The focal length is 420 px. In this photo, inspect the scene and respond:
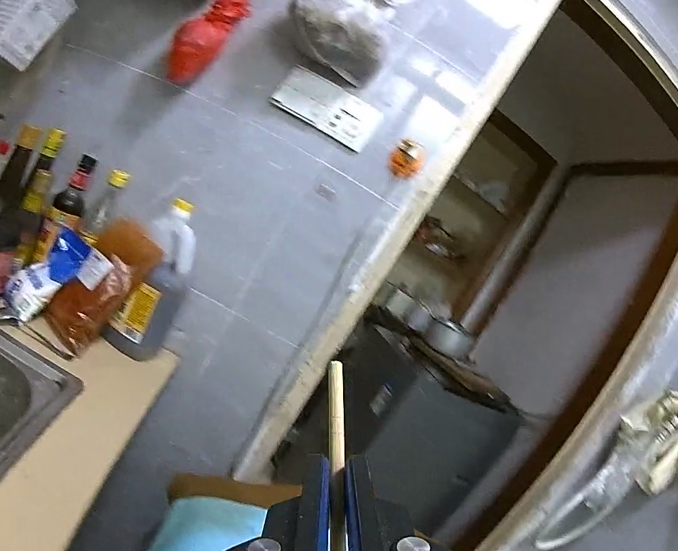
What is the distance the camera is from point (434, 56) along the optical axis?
0.68 m

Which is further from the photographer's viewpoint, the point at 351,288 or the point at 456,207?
the point at 456,207

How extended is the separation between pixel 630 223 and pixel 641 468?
39.81 inches

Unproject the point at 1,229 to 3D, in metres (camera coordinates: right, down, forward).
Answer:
(-0.468, -0.094, 0.446)

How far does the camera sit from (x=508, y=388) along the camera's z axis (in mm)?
1514

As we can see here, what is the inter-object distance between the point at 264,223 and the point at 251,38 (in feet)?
1.12

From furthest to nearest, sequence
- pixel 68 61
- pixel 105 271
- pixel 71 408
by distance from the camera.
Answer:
pixel 68 61 > pixel 105 271 > pixel 71 408

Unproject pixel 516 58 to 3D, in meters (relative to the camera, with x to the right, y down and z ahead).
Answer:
(0.347, -0.456, 0.709)

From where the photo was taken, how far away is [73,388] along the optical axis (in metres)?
0.44

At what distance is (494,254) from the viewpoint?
2044 mm

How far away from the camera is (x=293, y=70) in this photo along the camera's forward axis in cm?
65.7

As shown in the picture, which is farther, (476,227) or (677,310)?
(476,227)

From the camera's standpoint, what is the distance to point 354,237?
2.371 ft

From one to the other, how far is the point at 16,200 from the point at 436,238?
1913 millimetres

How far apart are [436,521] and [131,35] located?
168.1 centimetres

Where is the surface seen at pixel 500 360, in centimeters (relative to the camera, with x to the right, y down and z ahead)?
(69.6, 34.2, 167.0)

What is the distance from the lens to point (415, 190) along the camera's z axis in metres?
0.72

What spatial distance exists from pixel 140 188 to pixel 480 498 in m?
1.38

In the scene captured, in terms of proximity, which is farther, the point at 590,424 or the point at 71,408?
the point at 590,424

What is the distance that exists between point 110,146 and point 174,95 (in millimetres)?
140

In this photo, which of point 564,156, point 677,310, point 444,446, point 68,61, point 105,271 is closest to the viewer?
point 105,271

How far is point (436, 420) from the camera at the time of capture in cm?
120.1

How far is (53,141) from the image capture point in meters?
0.57
